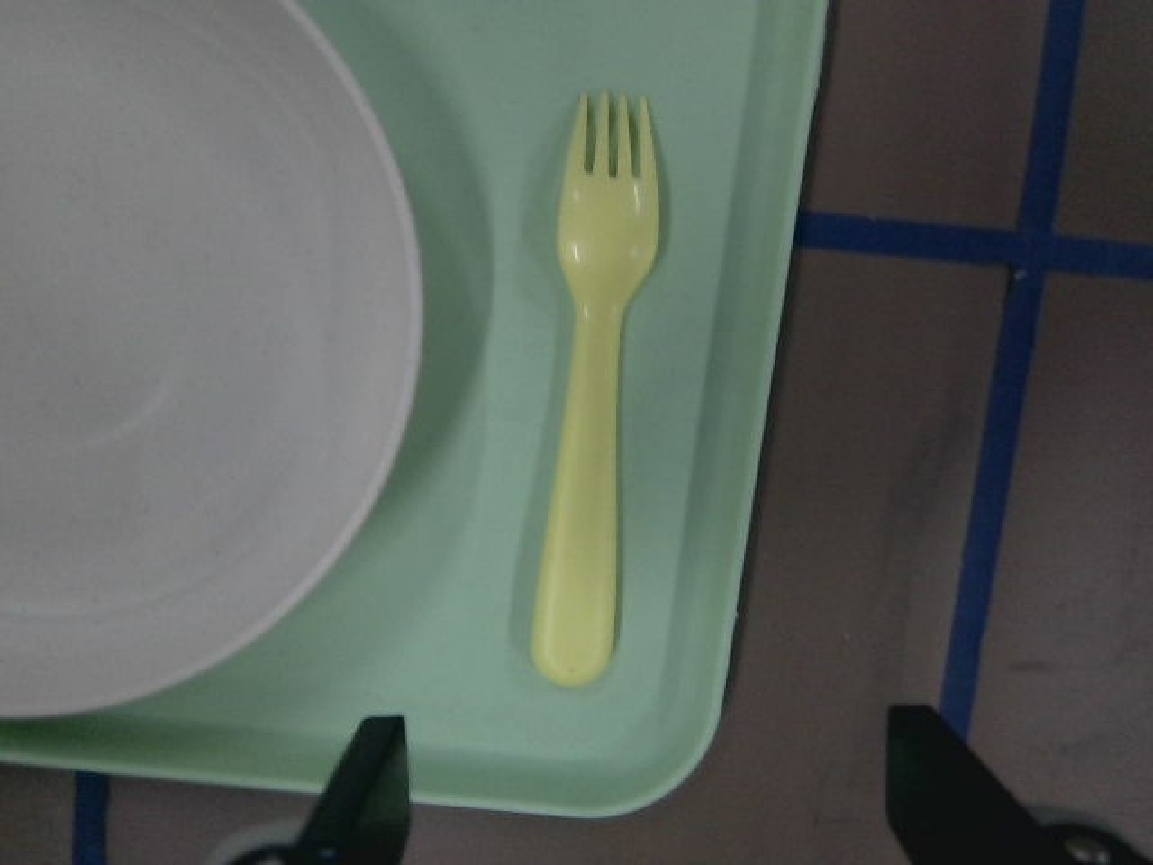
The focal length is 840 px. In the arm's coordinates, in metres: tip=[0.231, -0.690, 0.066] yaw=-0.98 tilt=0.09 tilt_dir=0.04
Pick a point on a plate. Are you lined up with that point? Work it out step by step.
Plate: pixel (209, 262)
Going straight down, the gripper lands at: (614, 639)
Gap right in the image ≈ -0.103 m
Gap up in the image ≈ 0.103 m
Image right, in the arm's axes = (cos(yaw), sin(yaw)) = (cos(-0.98), sin(-0.98)) = (0.557, -0.830)
Image up, in the arm's axes = (-sin(yaw), cos(yaw)) = (0.830, 0.557)
Move = gap right * image right + gap up * image up = -0.103 * (0.557, -0.830) + 0.103 * (0.830, 0.557) = (0.028, 0.143) m
New position = tip + move = (0.231, -0.690) + (0.028, 0.143) = (0.259, -0.547) m
Length of the move = sqrt(0.028^2 + 0.143^2) = 0.146 m
Lined up (within 0.02 m)? 0.146 >= 0.02, so no
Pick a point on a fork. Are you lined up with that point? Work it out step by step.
Fork: pixel (609, 215)
Going straight down, the gripper lands at: (614, 639)
Gap right in the image ≈ 0.000 m
Gap up in the image ≈ 0.113 m
Image right, in the arm's axes = (cos(yaw), sin(yaw)) = (cos(-0.98), sin(-0.98)) = (0.557, -0.830)
Image up, in the arm's axes = (-sin(yaw), cos(yaw)) = (0.830, 0.557)
Move = gap right * image right + gap up * image up = 0.000 * (0.557, -0.830) + 0.113 * (0.830, 0.557) = (0.094, 0.063) m
New position = tip + move = (0.231, -0.690) + (0.094, 0.063) = (0.325, -0.627) m
Length of the move = sqrt(0.094^2 + 0.063^2) = 0.113 m
Lined up (within 0.02 m)? 0.113 >= 0.02, so no
